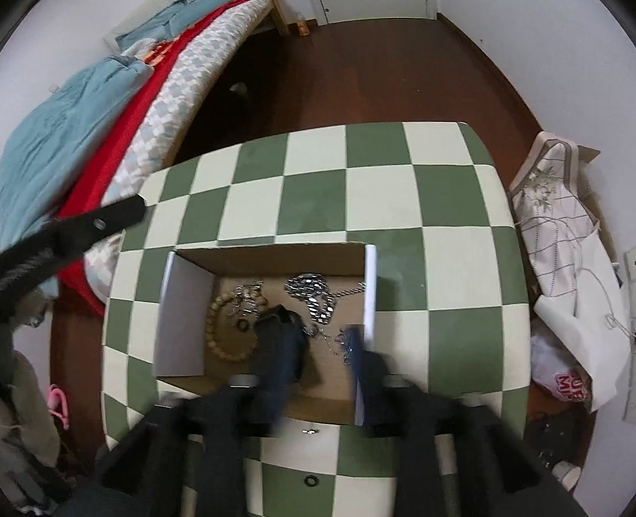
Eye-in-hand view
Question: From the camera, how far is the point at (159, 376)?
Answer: 177 millimetres

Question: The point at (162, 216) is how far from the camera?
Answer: 337 millimetres

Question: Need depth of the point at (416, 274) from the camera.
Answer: 222 millimetres

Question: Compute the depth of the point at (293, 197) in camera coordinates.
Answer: 283 millimetres

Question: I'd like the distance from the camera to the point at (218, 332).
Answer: 248 millimetres

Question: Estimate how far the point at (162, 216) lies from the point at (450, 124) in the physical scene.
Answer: 428 millimetres

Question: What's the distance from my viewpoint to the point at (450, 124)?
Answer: 269 millimetres

